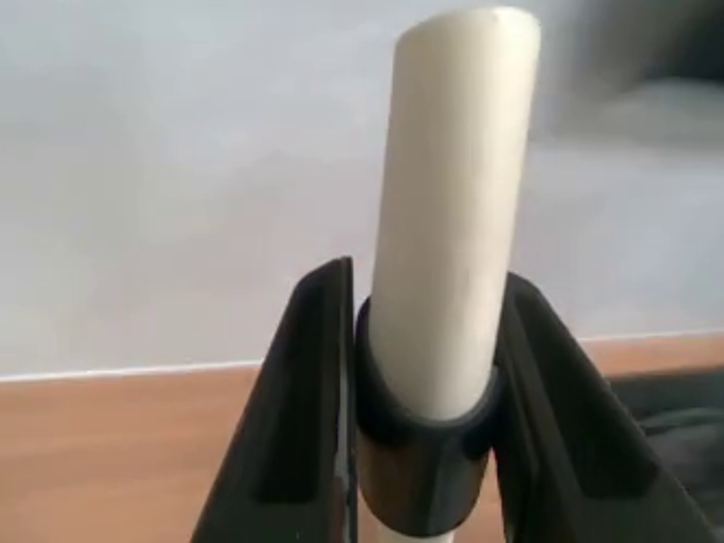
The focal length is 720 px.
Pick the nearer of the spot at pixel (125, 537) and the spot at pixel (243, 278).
Should be the spot at pixel (125, 537).
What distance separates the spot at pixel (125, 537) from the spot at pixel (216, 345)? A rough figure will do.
Just about 26 centimeters.
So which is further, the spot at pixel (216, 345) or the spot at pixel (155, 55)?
The spot at pixel (216, 345), by depth.
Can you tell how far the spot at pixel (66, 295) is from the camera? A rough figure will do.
It's 67 centimeters away.
